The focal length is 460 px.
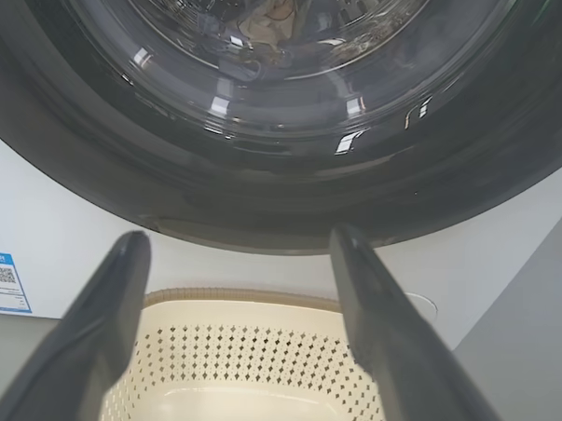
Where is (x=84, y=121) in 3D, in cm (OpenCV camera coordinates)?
(-12.9, -5.8, 29.0)

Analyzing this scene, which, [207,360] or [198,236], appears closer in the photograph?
[198,236]

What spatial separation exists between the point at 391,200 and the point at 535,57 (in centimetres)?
13.0

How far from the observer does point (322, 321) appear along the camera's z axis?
1.498ft

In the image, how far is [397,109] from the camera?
32.8 centimetres

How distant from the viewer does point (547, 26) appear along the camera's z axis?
264 mm

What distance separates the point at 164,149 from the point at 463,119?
20.4 centimetres

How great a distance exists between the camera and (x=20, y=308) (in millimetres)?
483

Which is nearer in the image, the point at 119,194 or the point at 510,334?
the point at 119,194

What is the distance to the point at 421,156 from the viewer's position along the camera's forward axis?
1.068 ft

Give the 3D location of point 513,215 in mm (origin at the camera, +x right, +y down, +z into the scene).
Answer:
(199, 4, 406)

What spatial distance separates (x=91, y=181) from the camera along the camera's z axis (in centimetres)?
31.5

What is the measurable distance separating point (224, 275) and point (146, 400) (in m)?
0.157

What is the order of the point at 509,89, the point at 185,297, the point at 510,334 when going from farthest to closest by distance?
the point at 510,334 → the point at 185,297 → the point at 509,89

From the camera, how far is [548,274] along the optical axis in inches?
28.81

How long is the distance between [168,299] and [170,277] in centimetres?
2.6

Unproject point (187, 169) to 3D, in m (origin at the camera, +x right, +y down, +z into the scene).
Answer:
(-0.066, -0.029, 0.322)

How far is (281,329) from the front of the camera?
0.465 m

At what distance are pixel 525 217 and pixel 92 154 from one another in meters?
0.357

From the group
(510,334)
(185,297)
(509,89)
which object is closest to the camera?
(509,89)

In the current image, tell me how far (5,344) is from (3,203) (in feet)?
0.682

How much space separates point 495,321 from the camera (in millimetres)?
642

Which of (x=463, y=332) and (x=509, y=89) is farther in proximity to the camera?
(x=463, y=332)
